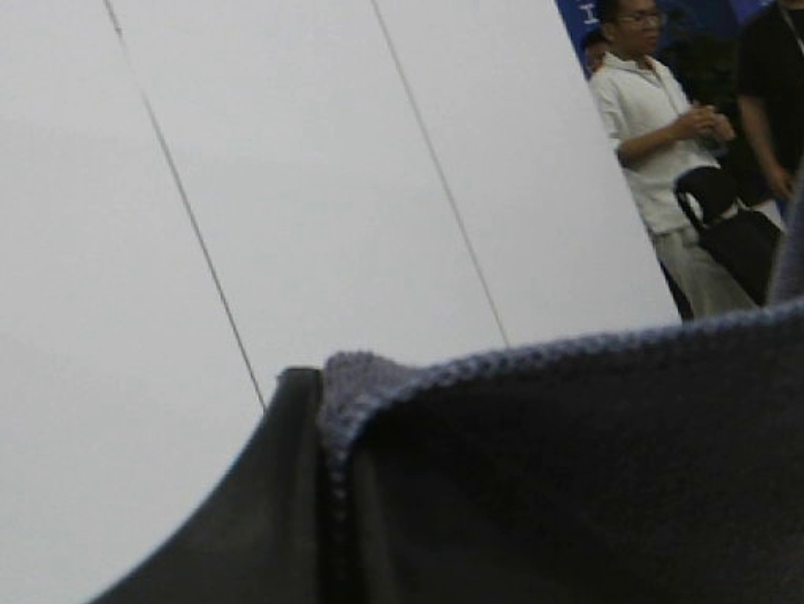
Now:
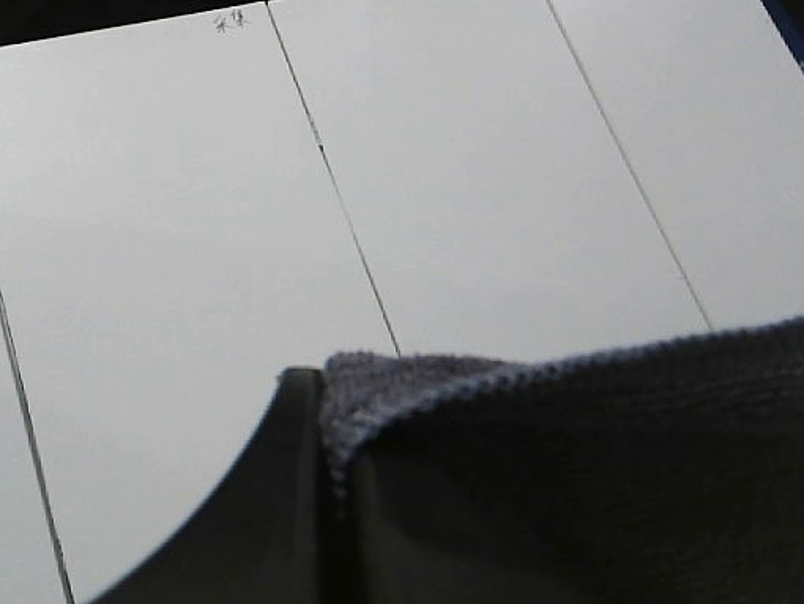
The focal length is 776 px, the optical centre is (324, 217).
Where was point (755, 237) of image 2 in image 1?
[492, 120]
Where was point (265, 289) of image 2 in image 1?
[66, 165]
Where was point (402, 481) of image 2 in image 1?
on the gripper
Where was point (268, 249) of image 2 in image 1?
[68, 128]
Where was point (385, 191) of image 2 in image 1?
[180, 75]
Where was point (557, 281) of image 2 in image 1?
[329, 158]
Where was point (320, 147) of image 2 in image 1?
[118, 31]
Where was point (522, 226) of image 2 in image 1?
[303, 109]
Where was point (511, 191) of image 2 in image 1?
[295, 77]
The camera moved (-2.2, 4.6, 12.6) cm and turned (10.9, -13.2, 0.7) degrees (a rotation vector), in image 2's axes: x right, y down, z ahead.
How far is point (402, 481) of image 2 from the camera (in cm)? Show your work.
Same point in image 1: it moves with the camera, so can't triangulate
Depth by eye ~ 8.4 cm
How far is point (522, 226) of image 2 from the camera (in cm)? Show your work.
Same point in image 1: (303, 109)
Lens distortion: small
With the camera's turn undone = (303, 109) rotated by (-10.9, 13.2, -0.7) degrees = (484, 256)
Disparity in x = 484 - 522 = -38 px
Pixels from centre = 484 - 324 = 160 px
Depth = (focal length * move right - pixels from centre * move ahead) / disparity = (776 * (-2.2) - 160 * 12.6) / (-38) = (-1707.2 - 2016) / (-38) = -3723.2 / (-38) = 98.0 cm
